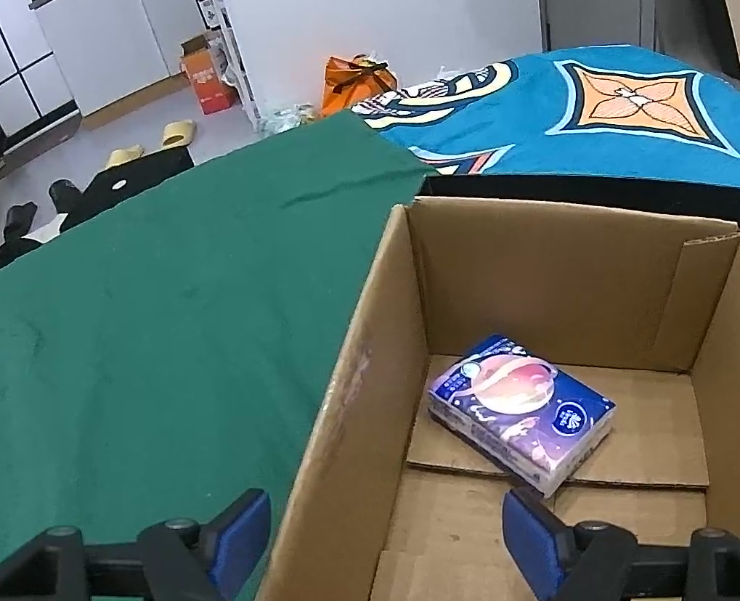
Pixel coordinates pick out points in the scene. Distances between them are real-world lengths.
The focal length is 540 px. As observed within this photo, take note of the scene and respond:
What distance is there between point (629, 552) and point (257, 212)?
437 millimetres

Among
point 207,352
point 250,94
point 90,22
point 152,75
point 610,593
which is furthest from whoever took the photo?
point 152,75

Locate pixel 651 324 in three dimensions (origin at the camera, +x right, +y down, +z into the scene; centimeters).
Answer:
(13.3, 0.8, 23.1)

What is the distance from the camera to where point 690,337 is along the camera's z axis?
0.228 m

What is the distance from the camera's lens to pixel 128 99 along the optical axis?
2.347 metres

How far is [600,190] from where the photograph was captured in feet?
1.135

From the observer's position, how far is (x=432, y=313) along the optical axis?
0.873 feet

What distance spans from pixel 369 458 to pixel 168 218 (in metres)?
0.399

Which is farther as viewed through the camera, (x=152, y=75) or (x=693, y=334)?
(x=152, y=75)

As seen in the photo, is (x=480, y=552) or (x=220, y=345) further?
(x=220, y=345)

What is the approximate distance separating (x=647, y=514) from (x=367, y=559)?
122mm

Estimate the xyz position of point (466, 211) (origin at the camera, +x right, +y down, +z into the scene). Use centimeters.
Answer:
(4.1, -3.8, 22.6)

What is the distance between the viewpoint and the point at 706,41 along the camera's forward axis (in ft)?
2.045

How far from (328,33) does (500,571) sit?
150.5cm

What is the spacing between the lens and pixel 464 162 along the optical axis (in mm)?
462

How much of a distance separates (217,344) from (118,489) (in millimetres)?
120

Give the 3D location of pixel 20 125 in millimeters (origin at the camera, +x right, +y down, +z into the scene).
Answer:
(-2049, -1098, 2589)

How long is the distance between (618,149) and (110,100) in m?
2.567

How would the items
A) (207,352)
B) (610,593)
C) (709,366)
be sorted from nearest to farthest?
(610,593)
(709,366)
(207,352)

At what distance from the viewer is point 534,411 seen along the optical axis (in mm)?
217

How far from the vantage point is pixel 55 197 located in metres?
1.683

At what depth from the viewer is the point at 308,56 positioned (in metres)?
1.436

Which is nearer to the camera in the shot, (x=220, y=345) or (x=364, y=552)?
(x=364, y=552)
